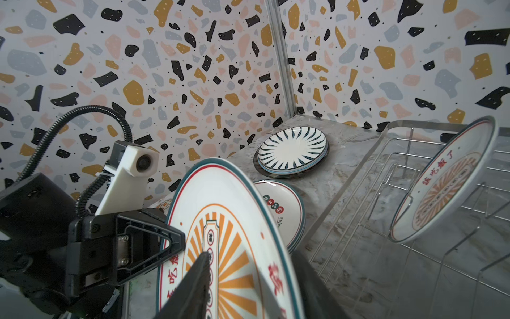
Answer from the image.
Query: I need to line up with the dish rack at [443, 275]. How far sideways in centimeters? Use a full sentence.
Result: The side offset from the fingertips to the dish rack at [443, 275] works out to 26 centimeters right.
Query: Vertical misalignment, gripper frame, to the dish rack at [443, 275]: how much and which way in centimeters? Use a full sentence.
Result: The TCP, moving up or down in the tool frame to center on the dish rack at [443, 275], needs to go 15 centimeters down.
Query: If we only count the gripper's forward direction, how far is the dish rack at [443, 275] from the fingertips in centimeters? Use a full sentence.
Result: The approach depth from the fingertips to the dish rack at [443, 275] is about 8 centimeters.
